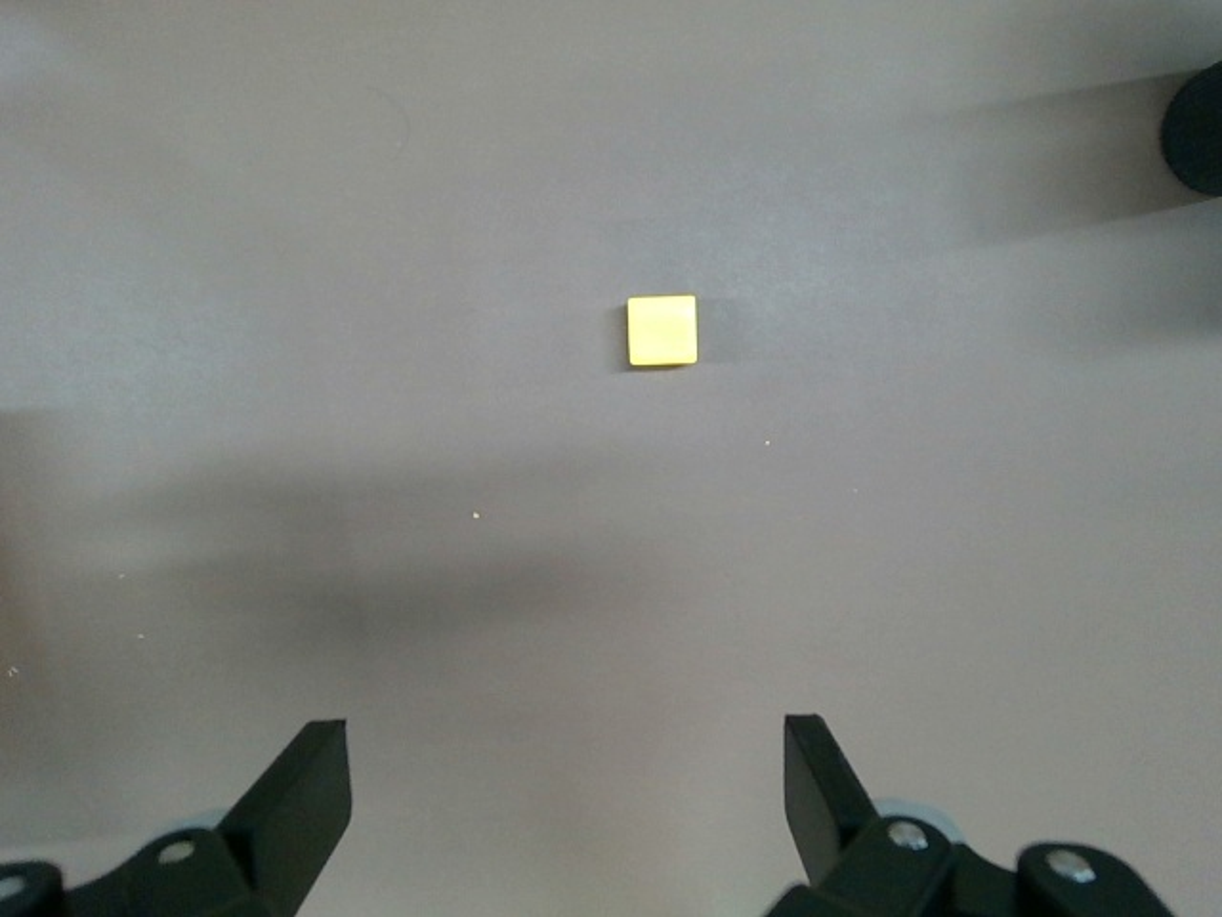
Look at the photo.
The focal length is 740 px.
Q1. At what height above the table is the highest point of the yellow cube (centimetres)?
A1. 5 cm

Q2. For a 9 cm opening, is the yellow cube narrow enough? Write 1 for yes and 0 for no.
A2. 1

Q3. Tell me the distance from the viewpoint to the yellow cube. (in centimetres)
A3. 55 cm

